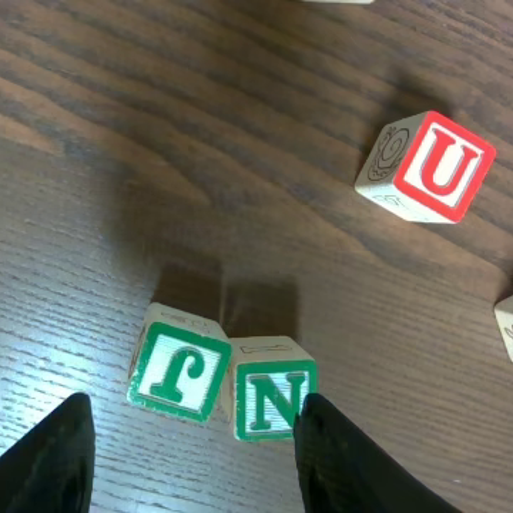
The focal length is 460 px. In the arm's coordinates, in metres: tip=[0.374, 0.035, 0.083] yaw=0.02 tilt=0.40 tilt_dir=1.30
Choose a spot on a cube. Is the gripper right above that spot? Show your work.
Cube: at (180, 362)
Going straight down, the gripper lands at: (165, 344)
Error right in the image ≈ 0.005 m
Error up in the image ≈ -0.006 m
Image right, in the arm's axes = (cos(yaw), sin(yaw)) = (cos(0.02), sin(0.02)) = (1.000, 0.020)
Image up, in the arm's axes = (-sin(yaw), cos(yaw)) = (-0.020, 1.000)
Move = error right × image right + error up × image up = 0.005 × (1.000, 0.020) + (-0.006) × (-0.020, 1.000) = (0.005, -0.006) m
Goal = tip + move = (0.374, 0.035) + (0.005, -0.006) = (0.379, 0.029) m
Distance to move = √(0.005² + (-0.006)²) = 0.008 m
Lined up (within 0.02 m)? 0.008 < 0.02, so yes
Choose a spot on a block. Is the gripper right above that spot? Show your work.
Block: at (423, 171)
Going straight down, the gripper lands at: (165, 344)
Error right in the image ≈ 0.089 m
Error up in the image ≈ 0.060 m
Image right, in the arm's axes = (cos(yaw), sin(yaw)) = (cos(0.02), sin(0.02)) = (1.000, 0.020)
Image up, in the arm's axes = (-sin(yaw), cos(yaw)) = (-0.020, 1.000)
Move = error right × image right + error up × image up = 0.089 × (1.000, 0.020) + 0.060 × (-0.020, 1.000) = (0.088, 0.062) m
Goal = tip + move = (0.374, 0.035) + (0.088, 0.062) = (0.462, 0.097) m
Distance to move = √(0.088² + 0.062²) = 0.108 m
Lined up (within 0.02 m)? 0.108 ≥ 0.02, so no
